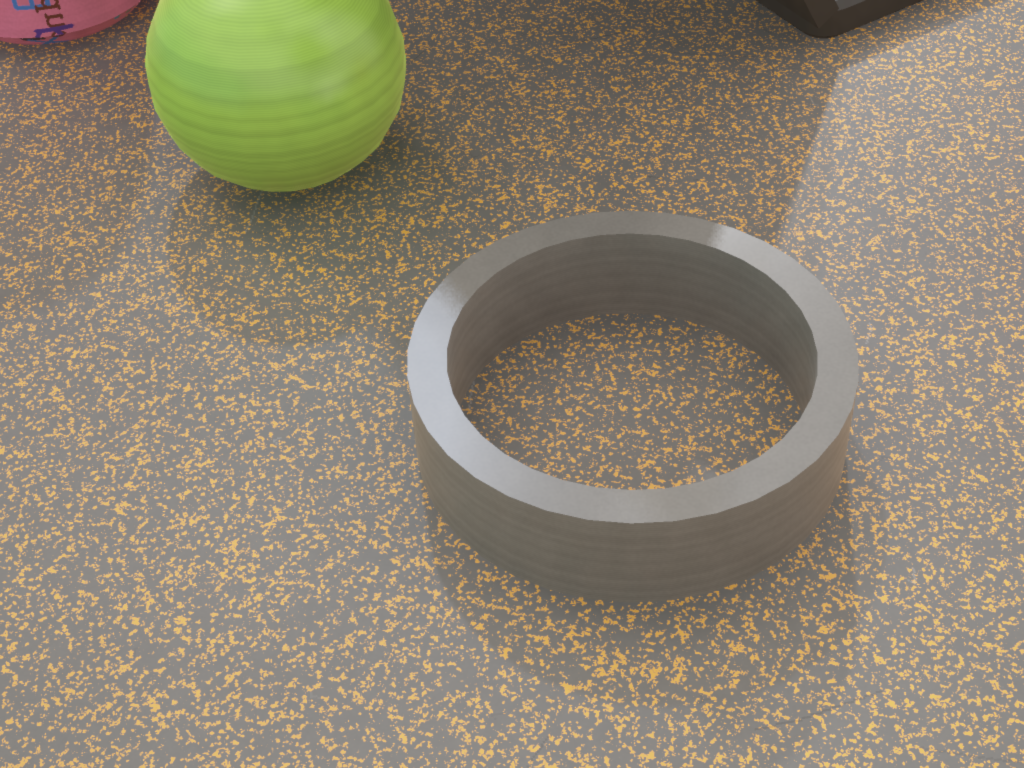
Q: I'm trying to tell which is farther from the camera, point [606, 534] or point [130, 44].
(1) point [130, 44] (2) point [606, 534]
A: (1) point [130, 44]
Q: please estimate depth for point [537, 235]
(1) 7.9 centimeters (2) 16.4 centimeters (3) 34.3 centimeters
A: (3) 34.3 centimeters
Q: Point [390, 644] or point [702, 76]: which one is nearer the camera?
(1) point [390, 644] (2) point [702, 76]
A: (1) point [390, 644]
